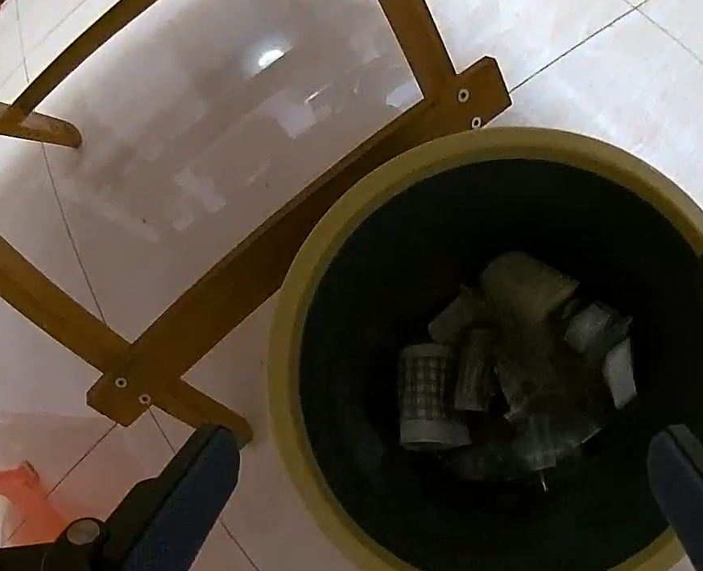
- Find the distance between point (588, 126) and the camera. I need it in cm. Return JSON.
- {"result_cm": 51}
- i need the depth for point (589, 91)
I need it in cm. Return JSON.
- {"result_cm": 52}
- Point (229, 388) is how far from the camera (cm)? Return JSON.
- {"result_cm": 54}
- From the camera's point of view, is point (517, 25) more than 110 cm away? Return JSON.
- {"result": false}
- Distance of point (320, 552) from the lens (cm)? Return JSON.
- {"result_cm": 47}
